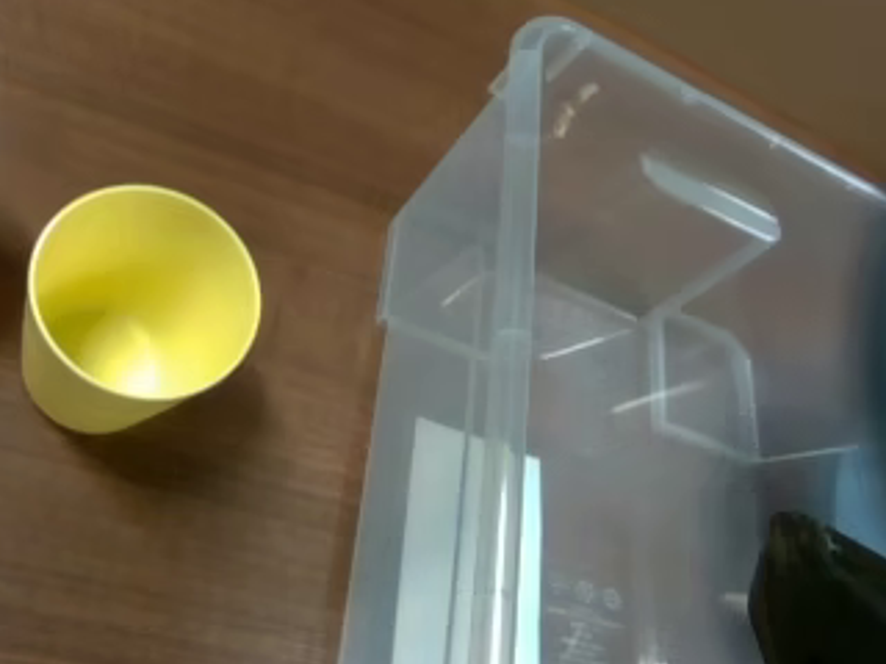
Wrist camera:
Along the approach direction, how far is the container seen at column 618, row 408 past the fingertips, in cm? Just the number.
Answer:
31.4
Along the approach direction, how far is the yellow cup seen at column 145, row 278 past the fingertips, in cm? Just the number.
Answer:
23.4
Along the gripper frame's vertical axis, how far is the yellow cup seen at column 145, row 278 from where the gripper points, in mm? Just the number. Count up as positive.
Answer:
-94
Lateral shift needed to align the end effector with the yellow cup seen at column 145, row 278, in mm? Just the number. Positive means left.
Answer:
71
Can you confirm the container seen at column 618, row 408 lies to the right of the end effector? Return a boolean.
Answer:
True
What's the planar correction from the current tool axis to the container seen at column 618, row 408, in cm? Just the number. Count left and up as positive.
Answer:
(-15.1, -21.4)
